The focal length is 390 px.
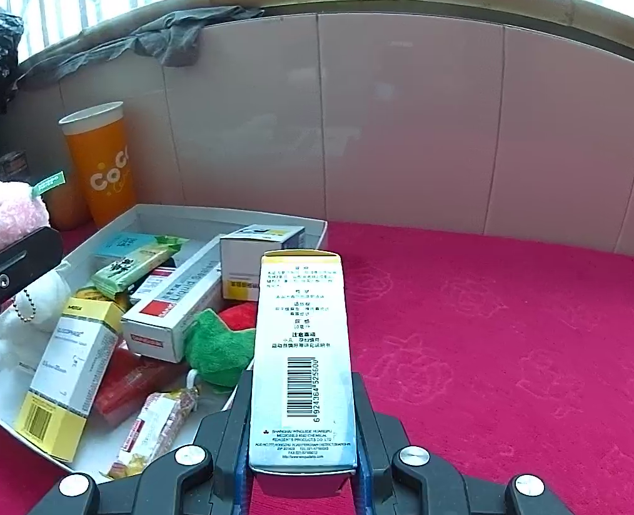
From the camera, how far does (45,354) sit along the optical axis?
0.22m

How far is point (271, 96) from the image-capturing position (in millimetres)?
410

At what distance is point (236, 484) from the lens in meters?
0.07

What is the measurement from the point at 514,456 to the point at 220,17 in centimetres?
50.5

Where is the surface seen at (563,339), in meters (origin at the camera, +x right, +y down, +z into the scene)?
(0.216, 0.065, 0.280)

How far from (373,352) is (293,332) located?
0.20 metres

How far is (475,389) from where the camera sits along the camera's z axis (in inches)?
9.74

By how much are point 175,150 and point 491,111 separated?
0.38 metres

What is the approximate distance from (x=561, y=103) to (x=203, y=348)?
0.42 m

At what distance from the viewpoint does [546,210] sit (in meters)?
0.40

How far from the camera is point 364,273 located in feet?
1.23

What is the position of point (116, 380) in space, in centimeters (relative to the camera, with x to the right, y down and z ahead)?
(-13.8, 8.3, 23.0)

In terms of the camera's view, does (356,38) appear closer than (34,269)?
No

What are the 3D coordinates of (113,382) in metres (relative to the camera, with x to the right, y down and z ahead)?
(-0.140, 0.084, 0.228)

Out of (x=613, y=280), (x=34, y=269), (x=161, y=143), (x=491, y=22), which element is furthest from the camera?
(x=161, y=143)

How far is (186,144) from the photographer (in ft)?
1.51

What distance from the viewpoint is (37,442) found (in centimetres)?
18.0

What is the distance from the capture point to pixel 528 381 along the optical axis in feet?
0.81

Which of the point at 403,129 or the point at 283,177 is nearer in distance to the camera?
the point at 403,129

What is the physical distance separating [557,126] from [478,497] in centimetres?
41.8

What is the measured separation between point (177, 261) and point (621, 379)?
448 millimetres

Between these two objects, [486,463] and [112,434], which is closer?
[486,463]

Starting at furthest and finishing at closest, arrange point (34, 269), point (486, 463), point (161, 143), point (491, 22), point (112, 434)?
point (161, 143) > point (491, 22) > point (112, 434) > point (486, 463) > point (34, 269)
